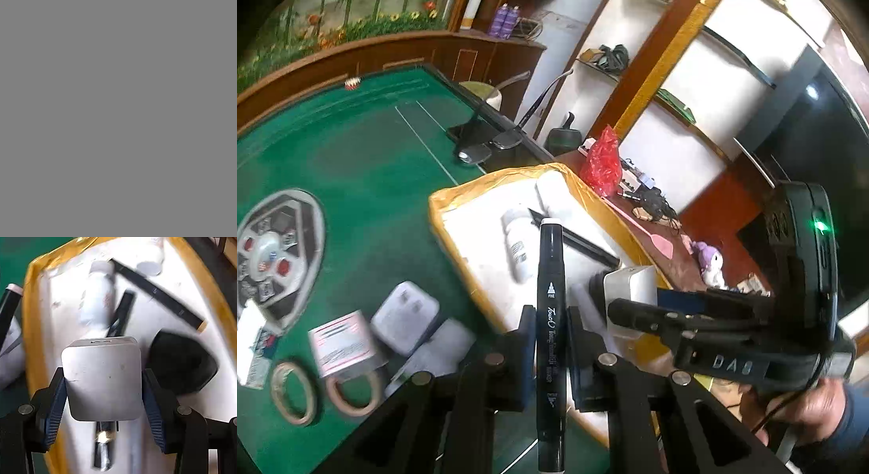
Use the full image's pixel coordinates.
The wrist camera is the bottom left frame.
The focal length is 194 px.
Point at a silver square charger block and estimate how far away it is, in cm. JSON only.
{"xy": [103, 378], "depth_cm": 10.4}
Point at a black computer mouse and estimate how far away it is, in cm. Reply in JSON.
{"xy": [181, 363], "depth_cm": 15.7}
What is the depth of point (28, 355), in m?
0.178
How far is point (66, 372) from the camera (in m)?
0.106
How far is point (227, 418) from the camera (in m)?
0.140
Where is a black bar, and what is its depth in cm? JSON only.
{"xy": [163, 295], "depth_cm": 19.7}
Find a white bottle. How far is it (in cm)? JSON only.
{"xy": [100, 298], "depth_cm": 19.8}
